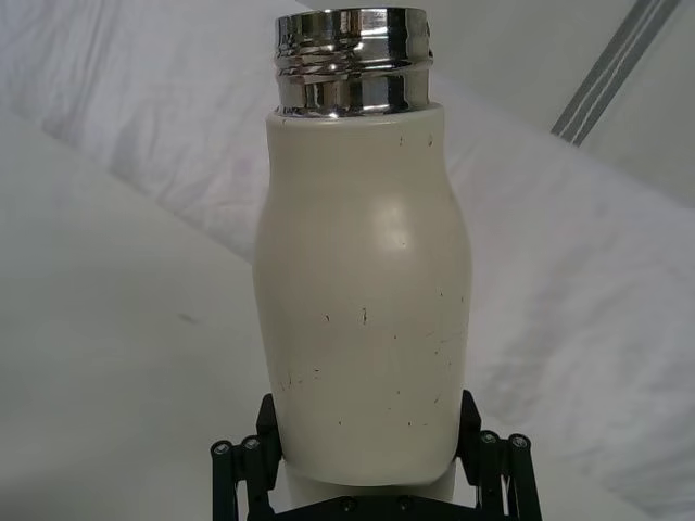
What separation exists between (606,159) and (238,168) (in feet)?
1.824

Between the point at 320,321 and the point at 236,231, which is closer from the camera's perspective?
the point at 320,321

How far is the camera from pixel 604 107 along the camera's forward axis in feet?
2.085

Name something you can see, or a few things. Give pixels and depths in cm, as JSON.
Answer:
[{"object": "thermos", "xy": [364, 315], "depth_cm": 11.7}]

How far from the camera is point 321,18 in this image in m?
0.101

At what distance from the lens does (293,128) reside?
0.110 m

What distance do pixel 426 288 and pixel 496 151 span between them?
428mm

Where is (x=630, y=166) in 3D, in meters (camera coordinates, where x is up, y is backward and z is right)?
(0.155, -0.650, 0.428)

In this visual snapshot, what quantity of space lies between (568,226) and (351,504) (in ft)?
1.524

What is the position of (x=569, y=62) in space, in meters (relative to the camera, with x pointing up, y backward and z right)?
(0.307, -0.634, 0.326)

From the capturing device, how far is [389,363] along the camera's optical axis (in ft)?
0.407

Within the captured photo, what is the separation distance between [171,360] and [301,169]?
0.963 feet

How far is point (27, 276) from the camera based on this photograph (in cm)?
35.8

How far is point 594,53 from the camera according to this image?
62.2 cm

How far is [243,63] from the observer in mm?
554

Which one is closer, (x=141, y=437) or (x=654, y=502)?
(x=141, y=437)

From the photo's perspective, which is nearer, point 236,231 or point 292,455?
point 292,455

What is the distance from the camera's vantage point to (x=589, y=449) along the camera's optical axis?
555 millimetres
